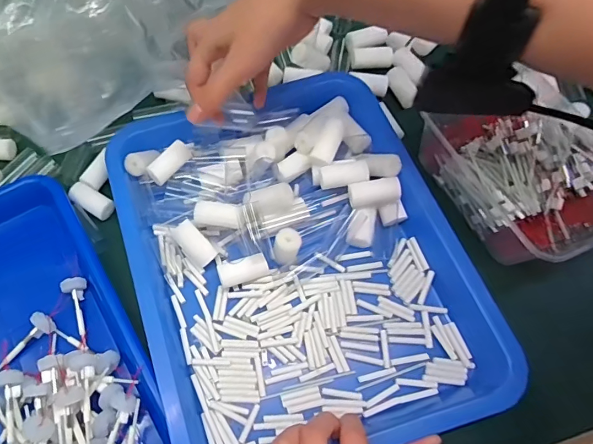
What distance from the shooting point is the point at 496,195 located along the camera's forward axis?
389 mm

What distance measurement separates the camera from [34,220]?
410 millimetres

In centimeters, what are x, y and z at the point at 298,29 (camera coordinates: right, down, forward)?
(-0.1, -13.5, 31.9)

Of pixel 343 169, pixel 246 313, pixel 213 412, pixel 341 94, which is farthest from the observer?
pixel 341 94

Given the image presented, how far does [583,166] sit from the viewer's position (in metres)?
0.390

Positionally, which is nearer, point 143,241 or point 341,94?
point 143,241

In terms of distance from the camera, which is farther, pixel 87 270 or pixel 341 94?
pixel 341 94

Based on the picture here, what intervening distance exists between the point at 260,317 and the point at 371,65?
0.304 metres

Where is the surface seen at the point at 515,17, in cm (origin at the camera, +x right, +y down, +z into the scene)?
(11.6, -11.0, 26.6)

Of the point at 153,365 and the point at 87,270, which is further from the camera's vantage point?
the point at 87,270

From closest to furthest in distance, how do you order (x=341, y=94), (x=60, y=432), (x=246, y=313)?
(x=60, y=432)
(x=246, y=313)
(x=341, y=94)

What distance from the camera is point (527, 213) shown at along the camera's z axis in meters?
0.382

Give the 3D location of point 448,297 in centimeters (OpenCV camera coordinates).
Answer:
(12.2, 6.4, 37.4)

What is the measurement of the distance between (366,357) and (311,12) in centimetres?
25.7

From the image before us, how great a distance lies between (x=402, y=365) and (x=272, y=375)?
0.339ft

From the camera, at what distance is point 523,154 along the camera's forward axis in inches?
15.46

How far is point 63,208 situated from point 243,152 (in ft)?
0.553

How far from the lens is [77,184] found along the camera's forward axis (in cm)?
37.7

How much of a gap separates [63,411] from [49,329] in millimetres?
77

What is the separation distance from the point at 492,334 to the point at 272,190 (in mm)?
202

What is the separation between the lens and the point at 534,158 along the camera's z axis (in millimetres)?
390

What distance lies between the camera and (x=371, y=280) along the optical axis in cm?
38.0

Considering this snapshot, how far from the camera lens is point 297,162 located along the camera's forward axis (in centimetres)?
41.2
